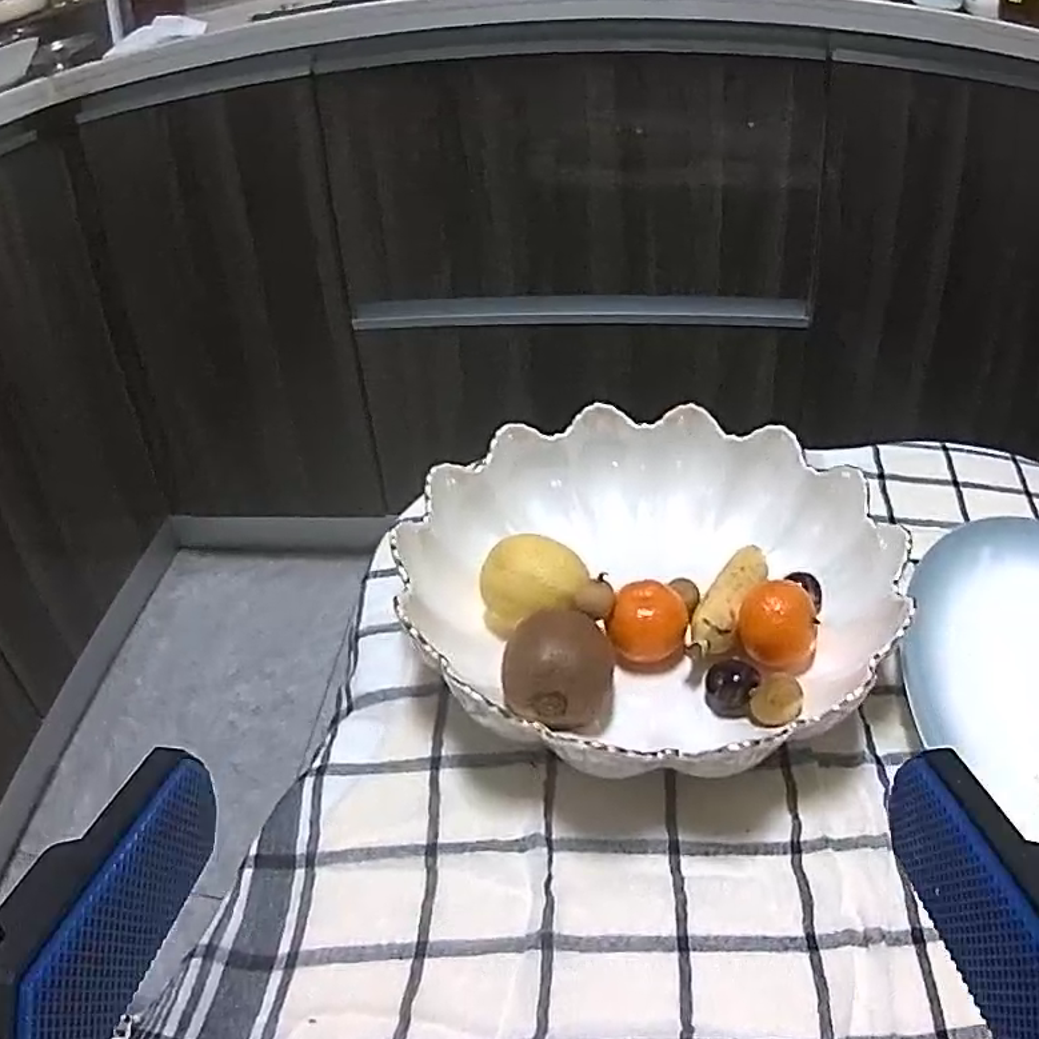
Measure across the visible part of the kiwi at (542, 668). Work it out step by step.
Physical size ≈ 5.6 cm
Opposite edges: (501, 664), (613, 675)
Size in pixels = √((613 - 501)² + (675 - 664)²) = 113 px
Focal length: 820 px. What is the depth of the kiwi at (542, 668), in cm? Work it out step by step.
Depth = focal length × physical size / size in pixels = 820 × 5.6 / 113 = 40.6 cm
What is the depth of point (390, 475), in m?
1.20
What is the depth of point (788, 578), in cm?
47.2
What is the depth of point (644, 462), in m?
0.56
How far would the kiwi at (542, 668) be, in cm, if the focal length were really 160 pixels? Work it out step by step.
Depth = focal length × physical size / size in pixels = 160 × 5.6 / 113 = 7.9 cm
